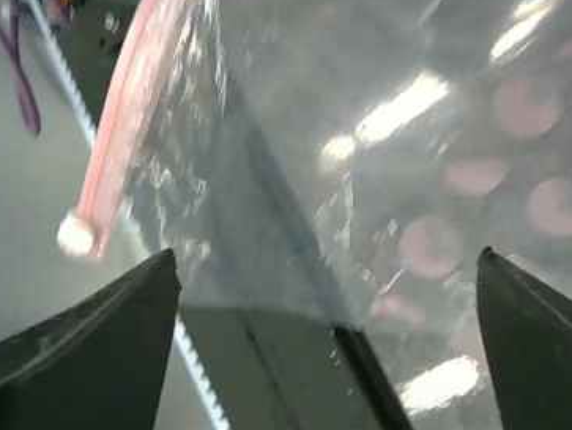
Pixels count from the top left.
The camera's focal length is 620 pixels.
estimated depth of point 363,216 (inches): 15.2
estimated depth of point 267,266 (inches): 16.9
estimated depth of point 2,237 (inches): 23.0
estimated depth of point 319,188 (inches): 15.8
estimated depth of point 309,169 (inches): 15.9
